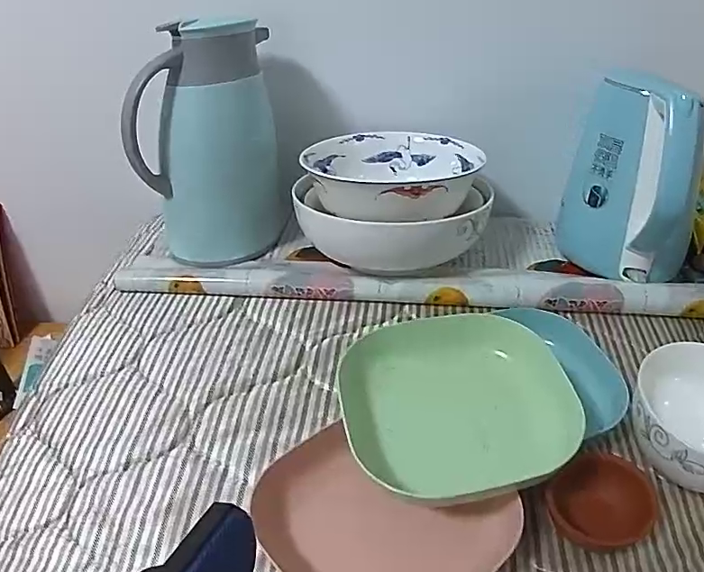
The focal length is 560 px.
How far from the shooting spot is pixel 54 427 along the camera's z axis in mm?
394

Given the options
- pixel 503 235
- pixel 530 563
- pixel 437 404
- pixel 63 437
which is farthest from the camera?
pixel 503 235

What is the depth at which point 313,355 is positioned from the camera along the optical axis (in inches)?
17.67

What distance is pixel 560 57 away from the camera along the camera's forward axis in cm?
54.5

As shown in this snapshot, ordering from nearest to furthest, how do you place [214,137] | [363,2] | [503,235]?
[214,137]
[363,2]
[503,235]

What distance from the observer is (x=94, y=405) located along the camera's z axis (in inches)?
16.18

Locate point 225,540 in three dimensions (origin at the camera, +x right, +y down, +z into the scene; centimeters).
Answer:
(-2.6, 4.7, 9.6)

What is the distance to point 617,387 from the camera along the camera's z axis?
0.362 m

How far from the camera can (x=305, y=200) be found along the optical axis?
0.540 m

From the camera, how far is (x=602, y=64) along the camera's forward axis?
0.541m

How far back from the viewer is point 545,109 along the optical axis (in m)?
0.578

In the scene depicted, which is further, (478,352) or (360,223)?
(360,223)

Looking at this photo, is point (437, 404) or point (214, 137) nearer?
point (437, 404)

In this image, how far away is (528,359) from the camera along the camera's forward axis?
351 mm

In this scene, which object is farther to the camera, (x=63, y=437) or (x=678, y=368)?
(x=63, y=437)

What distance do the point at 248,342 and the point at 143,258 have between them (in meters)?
0.189

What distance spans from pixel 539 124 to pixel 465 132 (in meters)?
0.085

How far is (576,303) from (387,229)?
0.599 ft

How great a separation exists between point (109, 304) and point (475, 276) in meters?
0.358

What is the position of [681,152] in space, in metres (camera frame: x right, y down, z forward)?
(0.261, -0.118, 0.388)

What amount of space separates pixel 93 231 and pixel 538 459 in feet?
2.177

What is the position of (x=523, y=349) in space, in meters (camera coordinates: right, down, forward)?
(0.114, 0.043, 0.358)

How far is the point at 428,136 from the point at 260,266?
0.756 ft
